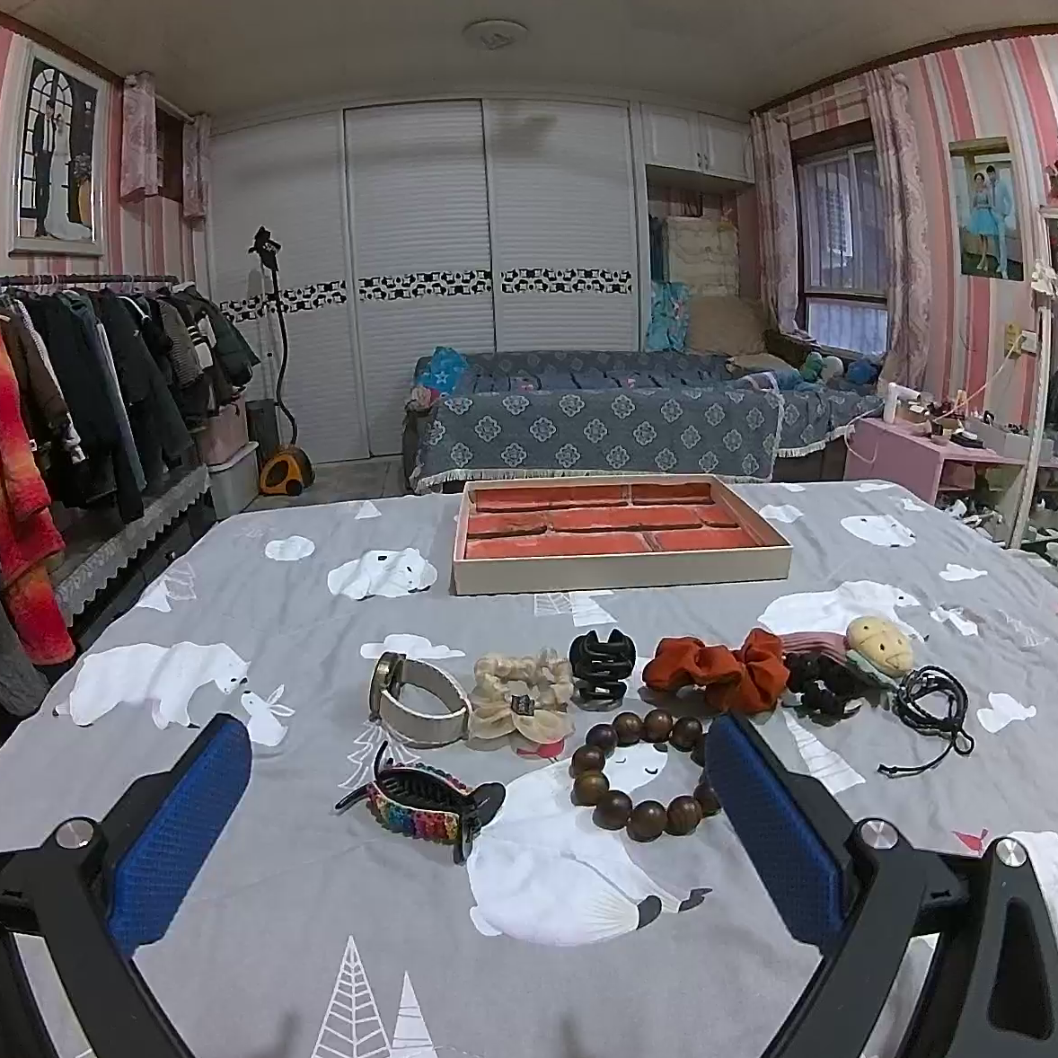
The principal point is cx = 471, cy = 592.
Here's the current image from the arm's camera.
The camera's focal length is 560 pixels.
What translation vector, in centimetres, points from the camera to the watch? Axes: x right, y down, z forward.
-3.2, 10.3, 33.0

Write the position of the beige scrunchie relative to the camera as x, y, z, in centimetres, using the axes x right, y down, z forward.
4.6, 7.7, 36.6

